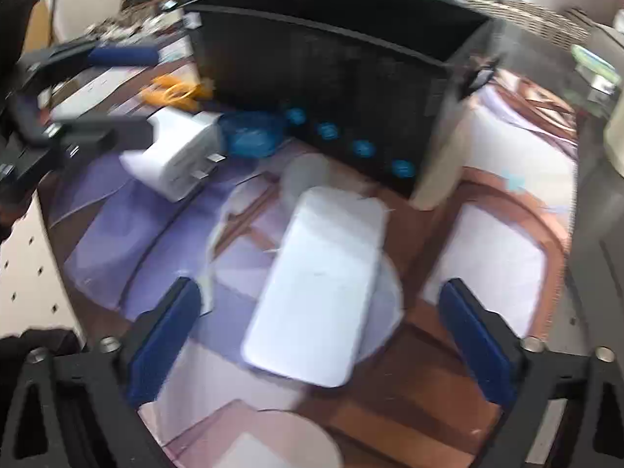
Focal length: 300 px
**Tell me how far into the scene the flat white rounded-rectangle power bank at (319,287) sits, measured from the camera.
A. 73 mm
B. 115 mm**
B. 115 mm

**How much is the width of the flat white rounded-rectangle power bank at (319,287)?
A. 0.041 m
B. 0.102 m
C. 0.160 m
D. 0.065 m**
A. 0.041 m

